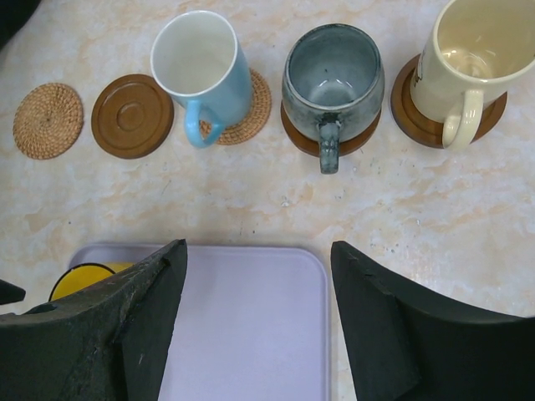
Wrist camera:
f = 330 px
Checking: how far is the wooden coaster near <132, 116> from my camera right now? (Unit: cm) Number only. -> 41
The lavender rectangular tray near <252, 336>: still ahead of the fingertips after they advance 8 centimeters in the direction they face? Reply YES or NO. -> NO
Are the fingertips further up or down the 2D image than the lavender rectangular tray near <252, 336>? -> up
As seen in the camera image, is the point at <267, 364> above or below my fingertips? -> below
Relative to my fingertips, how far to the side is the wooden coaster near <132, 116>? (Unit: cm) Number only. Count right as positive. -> -17
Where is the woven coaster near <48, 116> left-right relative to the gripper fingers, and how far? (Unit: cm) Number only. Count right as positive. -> -29
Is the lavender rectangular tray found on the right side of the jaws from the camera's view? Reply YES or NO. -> NO
